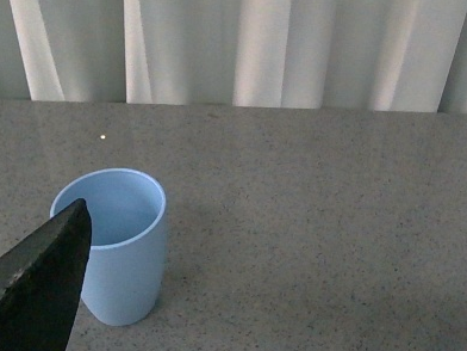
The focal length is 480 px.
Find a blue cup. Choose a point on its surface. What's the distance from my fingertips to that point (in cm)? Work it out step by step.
Where the fingertips would meet: at (281, 217), depth ≈ 10.2 cm
Blue cup: at (125, 199), depth ≈ 37.2 cm
Forward = object depth − fingertip depth = 37.2 − 10.2 = 27.0 cm
Right of the fingertips ≈ -9.8 cm
Down from the fingertips ≈ 4.3 cm
Total distance = √(forward² + right² + down²) = √(27.0² + (-9.8)² + 4.3²) = 29.0 cm
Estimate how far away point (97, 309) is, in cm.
34.8
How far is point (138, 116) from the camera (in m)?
0.624
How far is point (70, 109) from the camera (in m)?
0.632
